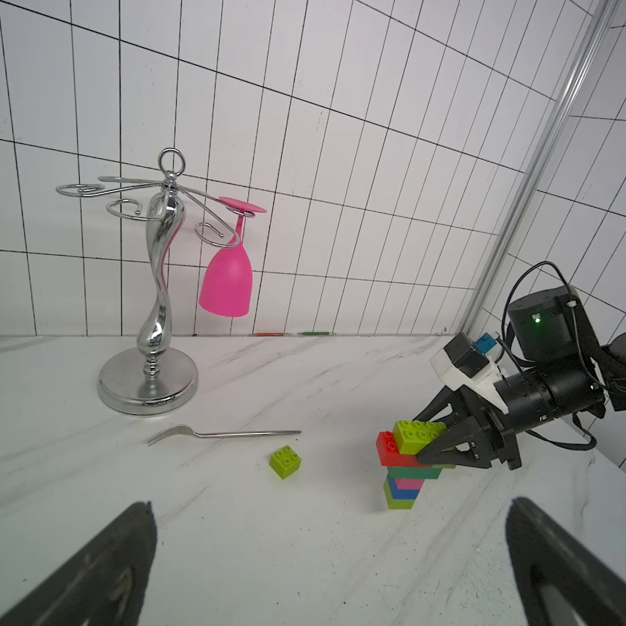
Input: Would you say the small lime brick at pixel (285, 461) is less than 20 centimeters from the gripper's fingertips?
Output: No.
Input: On which side, left or right, of the fingers is the wider lime brick at pixel (414, 433)?
Output: The answer is right.
